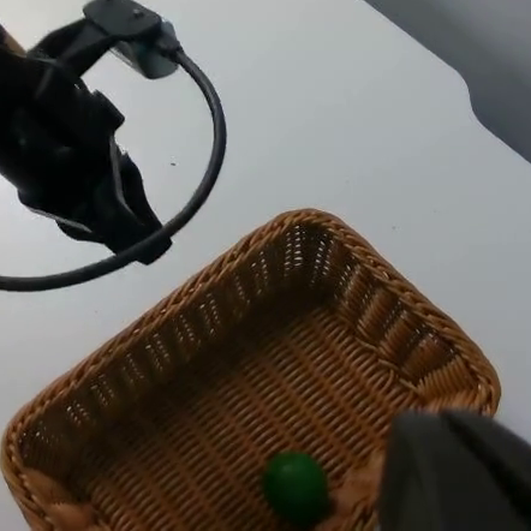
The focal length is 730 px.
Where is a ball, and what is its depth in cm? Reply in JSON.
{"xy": [296, 485], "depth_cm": 45.6}
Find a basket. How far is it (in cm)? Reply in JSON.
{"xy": [161, 321], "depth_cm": 50.2}
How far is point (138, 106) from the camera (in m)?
0.665
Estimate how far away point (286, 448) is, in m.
0.512
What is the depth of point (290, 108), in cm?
65.6
